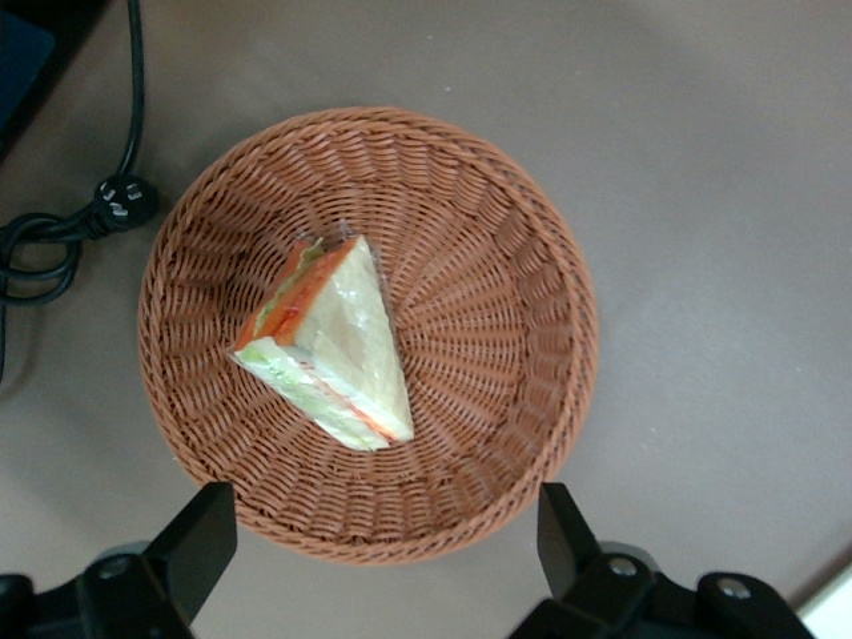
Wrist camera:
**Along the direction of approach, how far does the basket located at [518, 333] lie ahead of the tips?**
20.1 centimeters

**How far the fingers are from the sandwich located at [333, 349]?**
12.0 centimeters

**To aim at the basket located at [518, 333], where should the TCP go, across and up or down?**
right 7.5 centimeters, up 1.4 centimeters

